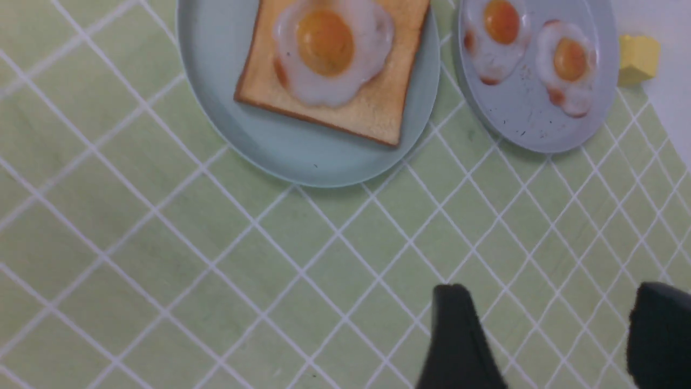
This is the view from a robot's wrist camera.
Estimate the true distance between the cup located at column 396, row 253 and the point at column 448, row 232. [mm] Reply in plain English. I'd need a view that shows the cup, and this one doesn't.
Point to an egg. column 329, row 49
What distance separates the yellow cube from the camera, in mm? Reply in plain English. The yellow cube is at a depth of 470 mm.
